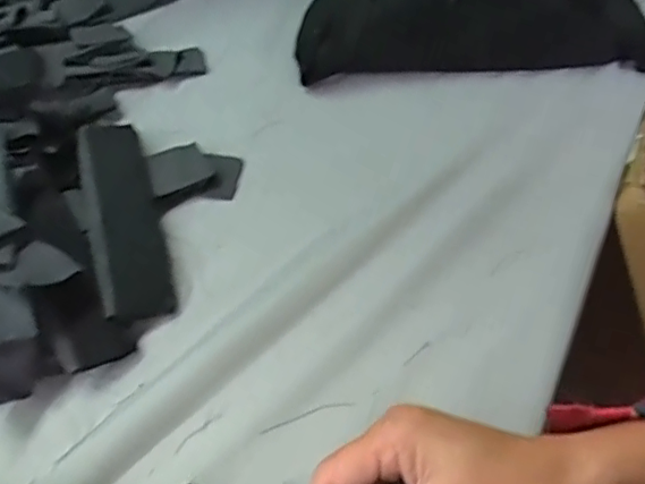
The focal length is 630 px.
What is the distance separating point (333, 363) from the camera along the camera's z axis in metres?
0.389

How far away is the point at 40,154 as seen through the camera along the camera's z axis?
0.479 meters

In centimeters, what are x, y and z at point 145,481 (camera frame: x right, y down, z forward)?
(-10.0, 13.5, 35.6)

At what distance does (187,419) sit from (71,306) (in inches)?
4.13

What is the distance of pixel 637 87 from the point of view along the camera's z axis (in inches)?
21.45

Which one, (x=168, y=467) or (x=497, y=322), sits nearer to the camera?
(x=168, y=467)

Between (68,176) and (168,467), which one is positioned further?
(68,176)

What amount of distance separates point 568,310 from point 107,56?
0.441 metres

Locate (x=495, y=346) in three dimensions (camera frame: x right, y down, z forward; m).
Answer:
(0.110, 0.066, 0.401)

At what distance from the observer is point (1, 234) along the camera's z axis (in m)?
0.398

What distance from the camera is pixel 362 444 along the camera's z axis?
0.285 meters

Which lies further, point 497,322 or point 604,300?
point 604,300

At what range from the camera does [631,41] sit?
52.0cm

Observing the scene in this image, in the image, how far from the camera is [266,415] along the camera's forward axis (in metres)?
0.373

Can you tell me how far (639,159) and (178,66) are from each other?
395 millimetres

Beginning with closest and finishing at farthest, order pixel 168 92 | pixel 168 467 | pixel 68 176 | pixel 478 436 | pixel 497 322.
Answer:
pixel 478 436 → pixel 168 467 → pixel 497 322 → pixel 68 176 → pixel 168 92

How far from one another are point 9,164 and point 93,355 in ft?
0.516

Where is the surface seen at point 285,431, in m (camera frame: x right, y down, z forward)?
(-0.022, 0.110, 0.369)

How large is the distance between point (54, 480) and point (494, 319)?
0.281 m

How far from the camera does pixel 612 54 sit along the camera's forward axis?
536 mm

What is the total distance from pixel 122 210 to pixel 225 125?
12.4 cm

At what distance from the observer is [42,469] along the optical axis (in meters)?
0.362

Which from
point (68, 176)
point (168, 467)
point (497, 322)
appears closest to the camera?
point (168, 467)
